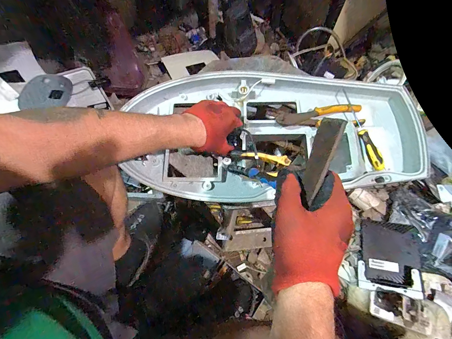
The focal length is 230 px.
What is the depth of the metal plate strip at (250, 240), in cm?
77.0
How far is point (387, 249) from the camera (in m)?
0.717
